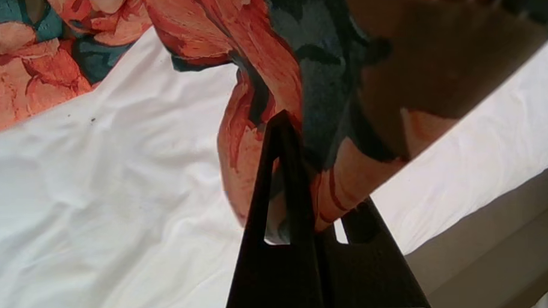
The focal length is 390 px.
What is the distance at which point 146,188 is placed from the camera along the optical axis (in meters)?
0.364

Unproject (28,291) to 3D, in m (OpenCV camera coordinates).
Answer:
(-0.219, 0.122, 0.338)

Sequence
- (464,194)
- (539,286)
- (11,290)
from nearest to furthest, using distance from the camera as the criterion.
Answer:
(11,290) → (464,194) → (539,286)

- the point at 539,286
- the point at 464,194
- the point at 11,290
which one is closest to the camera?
the point at 11,290

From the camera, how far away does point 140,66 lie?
0.347 metres

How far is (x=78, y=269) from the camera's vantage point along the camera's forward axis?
1.153 ft

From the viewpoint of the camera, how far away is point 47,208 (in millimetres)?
336

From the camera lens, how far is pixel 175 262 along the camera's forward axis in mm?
385

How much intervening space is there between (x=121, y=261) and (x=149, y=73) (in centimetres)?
18.0

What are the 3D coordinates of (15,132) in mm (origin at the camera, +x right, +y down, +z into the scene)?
(-220, -18, 319)

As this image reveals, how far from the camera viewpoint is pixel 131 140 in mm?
355

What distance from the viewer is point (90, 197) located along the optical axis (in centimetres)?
34.9

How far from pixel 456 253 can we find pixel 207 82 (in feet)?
4.168

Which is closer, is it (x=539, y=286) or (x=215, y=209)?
(x=215, y=209)

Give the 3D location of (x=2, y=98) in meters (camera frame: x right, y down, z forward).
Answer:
(-0.219, -0.045, 0.300)

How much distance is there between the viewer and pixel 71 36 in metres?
0.317

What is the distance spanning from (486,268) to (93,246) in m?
1.327

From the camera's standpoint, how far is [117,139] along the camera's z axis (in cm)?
35.1

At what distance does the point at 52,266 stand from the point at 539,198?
161.6cm

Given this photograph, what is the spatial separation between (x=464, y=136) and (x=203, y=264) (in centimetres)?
36.8

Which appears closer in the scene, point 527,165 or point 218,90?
point 218,90

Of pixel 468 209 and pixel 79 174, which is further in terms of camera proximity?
pixel 468 209

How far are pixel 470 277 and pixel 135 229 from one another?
126.4 cm
